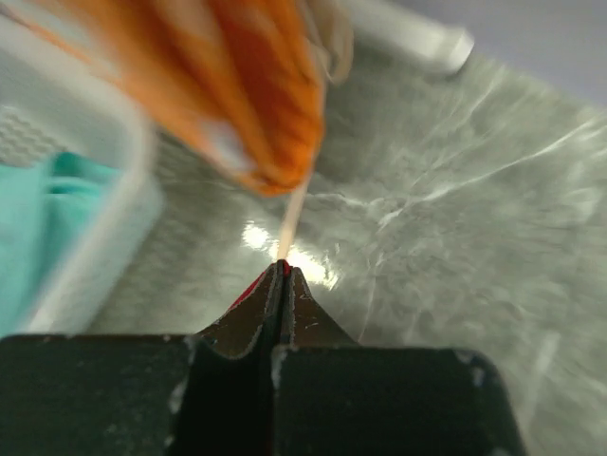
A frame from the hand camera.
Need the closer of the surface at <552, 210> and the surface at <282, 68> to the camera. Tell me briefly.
The surface at <282, 68> is closer to the camera.
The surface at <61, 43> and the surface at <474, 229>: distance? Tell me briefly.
11.5 inches or so.
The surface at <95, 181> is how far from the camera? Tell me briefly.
Maybe 10.7 inches.
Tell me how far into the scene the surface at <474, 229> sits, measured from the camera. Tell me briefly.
It's roughly 10.8 inches from the lens.
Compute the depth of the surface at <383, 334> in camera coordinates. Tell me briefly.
10.6 inches, roughly.
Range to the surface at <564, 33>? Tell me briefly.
9.9 inches, roughly.
